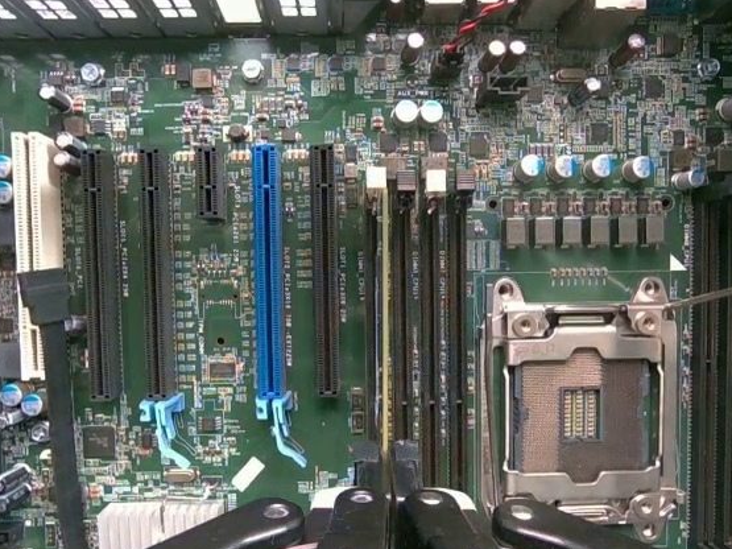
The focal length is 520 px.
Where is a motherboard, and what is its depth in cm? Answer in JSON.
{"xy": [224, 306], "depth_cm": 19.6}
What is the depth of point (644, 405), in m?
0.198
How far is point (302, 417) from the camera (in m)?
0.198
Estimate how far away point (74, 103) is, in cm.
19.1
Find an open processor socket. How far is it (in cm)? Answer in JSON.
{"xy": [580, 409], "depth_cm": 19.7}
